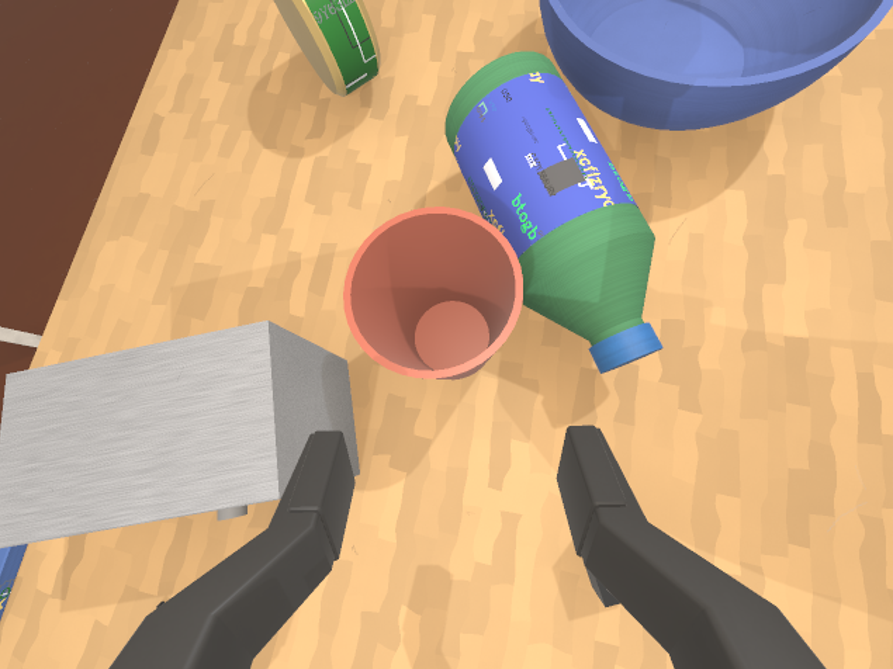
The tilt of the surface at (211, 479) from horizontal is 0°.
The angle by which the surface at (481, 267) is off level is 82°.
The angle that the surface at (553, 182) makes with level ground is 11°.
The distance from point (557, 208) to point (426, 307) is 93 mm.
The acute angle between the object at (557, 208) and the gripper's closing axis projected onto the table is 70°.
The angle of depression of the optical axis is 75°.
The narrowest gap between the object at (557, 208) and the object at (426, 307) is 11 mm.
